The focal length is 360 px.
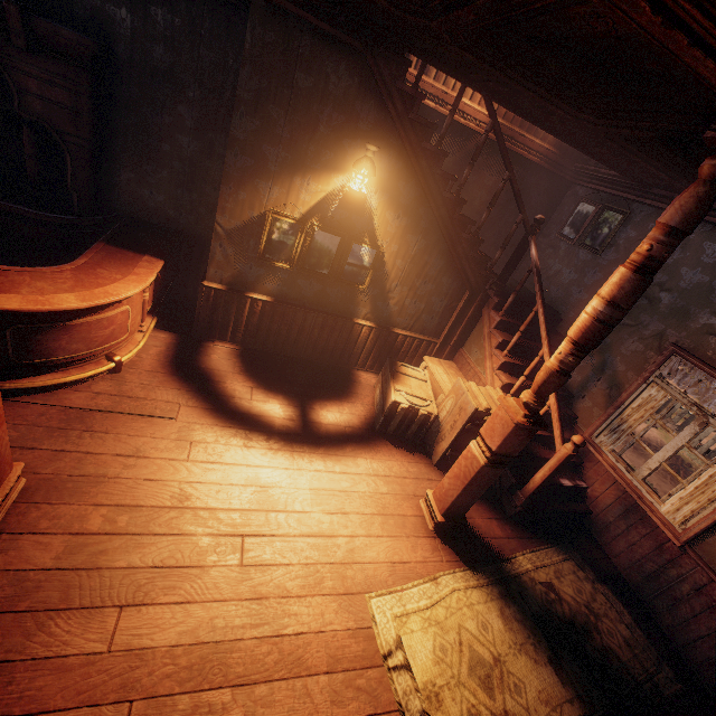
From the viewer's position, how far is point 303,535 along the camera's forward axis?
10.8 ft

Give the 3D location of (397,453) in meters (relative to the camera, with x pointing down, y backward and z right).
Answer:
(1.24, -4.64, 0.51)

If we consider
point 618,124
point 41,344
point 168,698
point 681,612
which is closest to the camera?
point 168,698

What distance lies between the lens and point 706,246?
4238 mm

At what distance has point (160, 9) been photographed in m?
4.04

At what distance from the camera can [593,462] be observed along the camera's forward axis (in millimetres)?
4922

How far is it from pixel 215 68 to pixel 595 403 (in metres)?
6.69

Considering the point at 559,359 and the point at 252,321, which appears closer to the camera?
the point at 559,359

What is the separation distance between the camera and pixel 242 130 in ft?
12.4

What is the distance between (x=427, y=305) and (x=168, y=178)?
13.5ft

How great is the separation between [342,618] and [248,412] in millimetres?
2330

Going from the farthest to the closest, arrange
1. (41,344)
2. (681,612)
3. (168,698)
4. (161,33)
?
(161,33) > (681,612) > (41,344) > (168,698)

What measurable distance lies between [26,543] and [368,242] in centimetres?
433

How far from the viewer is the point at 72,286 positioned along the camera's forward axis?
3391 mm

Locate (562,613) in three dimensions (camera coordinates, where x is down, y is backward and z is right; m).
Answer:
(2.55, -3.58, 2.04)

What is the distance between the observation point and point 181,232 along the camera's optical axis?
211 inches

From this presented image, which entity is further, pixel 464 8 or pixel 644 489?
pixel 644 489

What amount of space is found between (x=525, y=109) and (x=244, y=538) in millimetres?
5103

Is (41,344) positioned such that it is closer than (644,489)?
Yes

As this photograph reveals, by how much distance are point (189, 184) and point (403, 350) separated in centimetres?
400

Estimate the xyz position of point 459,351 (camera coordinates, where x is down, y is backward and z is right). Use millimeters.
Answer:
(-104, -6051, 1711)

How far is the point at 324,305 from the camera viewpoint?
17.0 feet

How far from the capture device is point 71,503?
9.16ft
